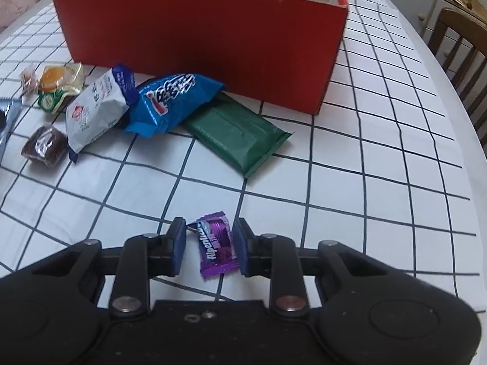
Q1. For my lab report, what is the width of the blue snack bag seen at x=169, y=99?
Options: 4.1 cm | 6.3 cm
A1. 4.1 cm

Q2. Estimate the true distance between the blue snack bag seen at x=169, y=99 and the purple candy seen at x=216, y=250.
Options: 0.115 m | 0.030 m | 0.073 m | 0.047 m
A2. 0.115 m

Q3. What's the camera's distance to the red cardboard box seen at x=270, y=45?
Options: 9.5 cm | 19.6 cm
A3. 19.6 cm

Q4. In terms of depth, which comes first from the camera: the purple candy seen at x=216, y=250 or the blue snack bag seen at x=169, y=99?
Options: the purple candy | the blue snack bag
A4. the purple candy

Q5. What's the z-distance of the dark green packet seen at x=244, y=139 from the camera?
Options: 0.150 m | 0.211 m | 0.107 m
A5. 0.211 m

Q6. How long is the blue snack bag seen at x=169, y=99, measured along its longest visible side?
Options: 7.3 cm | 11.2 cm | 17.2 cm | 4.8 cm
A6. 7.3 cm

